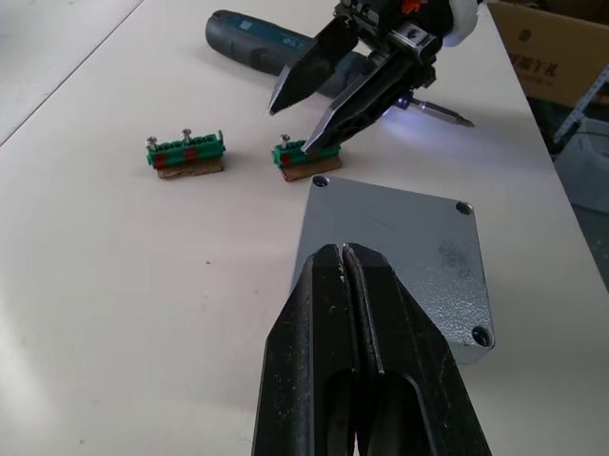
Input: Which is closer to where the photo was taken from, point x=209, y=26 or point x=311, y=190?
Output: Point x=311, y=190 is closer.
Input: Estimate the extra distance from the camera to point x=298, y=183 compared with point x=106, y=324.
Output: Just about 2.7 in.
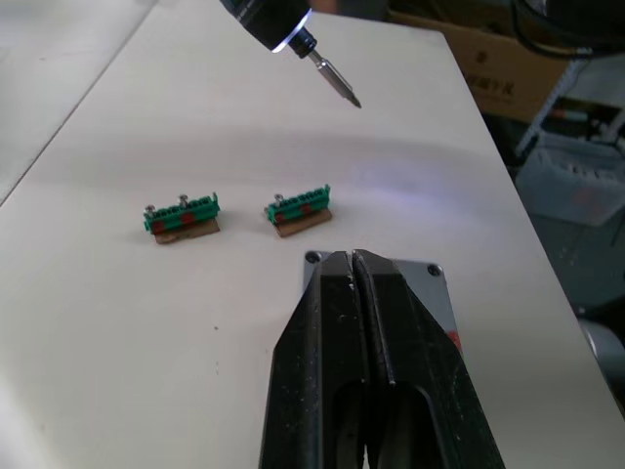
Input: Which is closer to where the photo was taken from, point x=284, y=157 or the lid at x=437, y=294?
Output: The lid at x=437, y=294 is closer.
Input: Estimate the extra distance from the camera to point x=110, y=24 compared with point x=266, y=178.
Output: Just about 5.0 in.
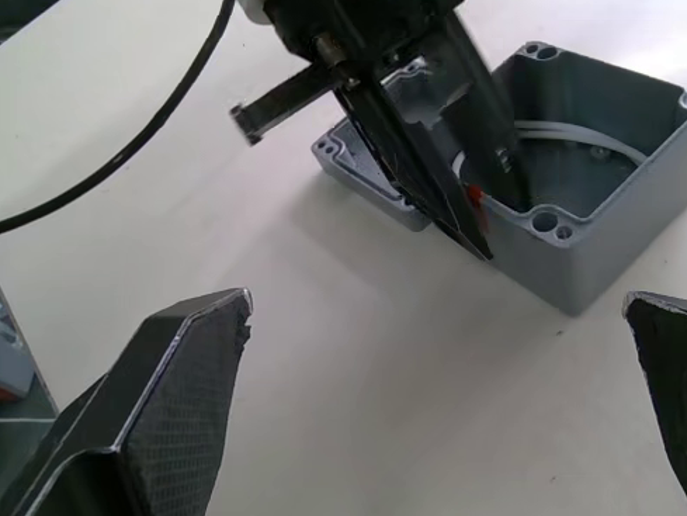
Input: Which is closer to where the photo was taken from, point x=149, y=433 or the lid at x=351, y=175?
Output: Point x=149, y=433 is closer.
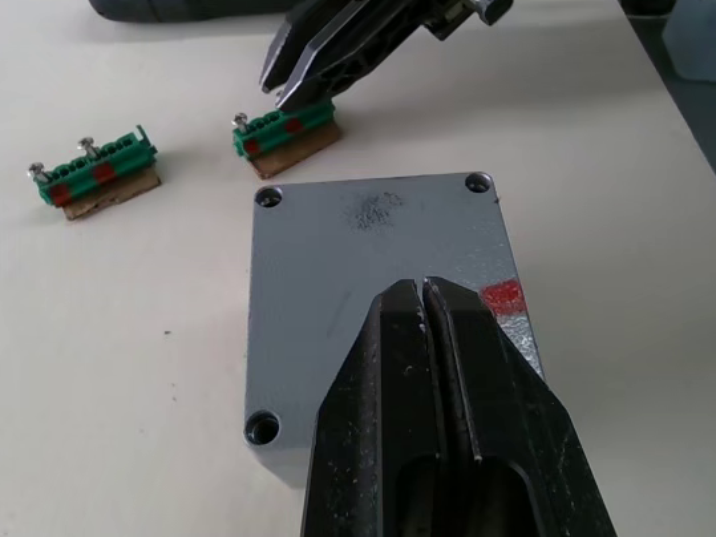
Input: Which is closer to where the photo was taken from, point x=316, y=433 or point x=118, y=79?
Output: Point x=316, y=433 is closer.
